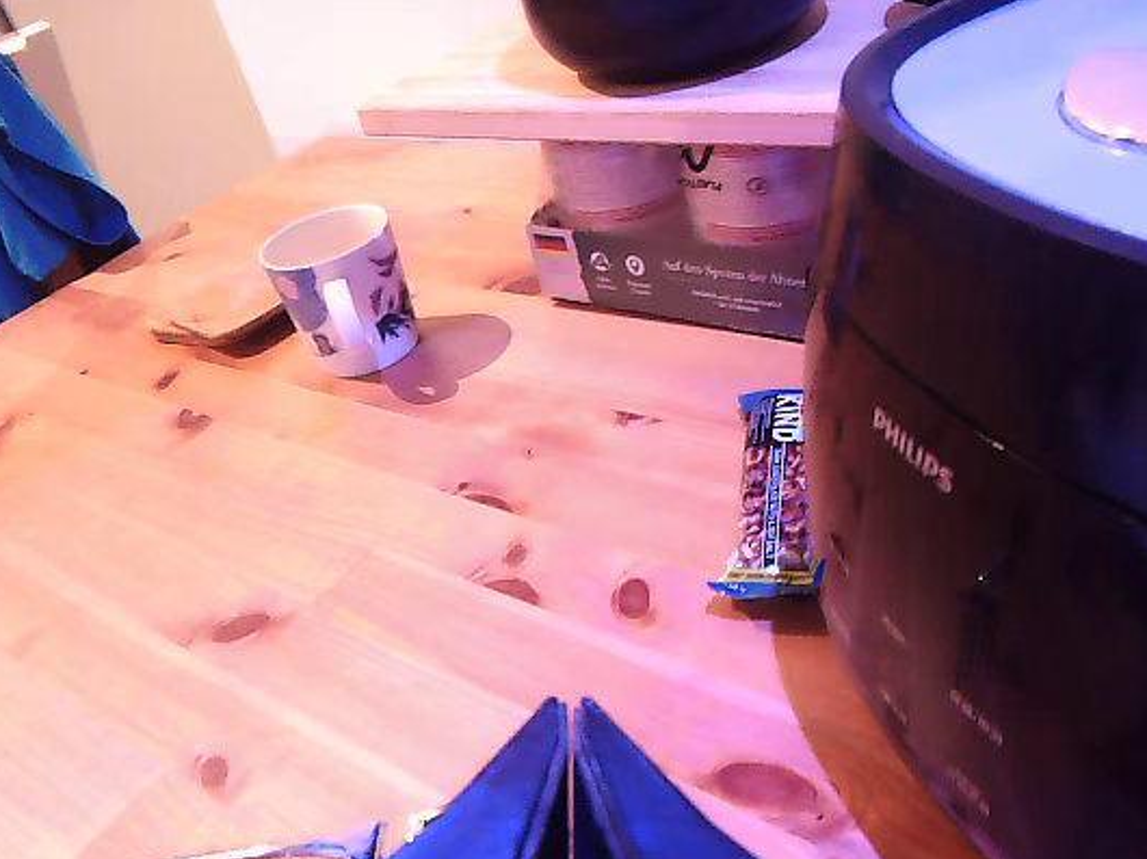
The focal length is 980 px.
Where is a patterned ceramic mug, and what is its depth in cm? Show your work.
Position in the image: (336, 273)
Opposite edges: (316, 213), (369, 373)
Span in the image = sqrt((369 - 316)^2 + (373 - 213)^2) = 169 px
Physical span ≈ 11.1 cm
Distance from the camera = focal length * physical span / span in the image = 980 * 11.1 / 169 = 64.4 cm
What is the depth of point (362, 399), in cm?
62.1
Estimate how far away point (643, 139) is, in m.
0.524
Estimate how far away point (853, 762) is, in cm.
34.8
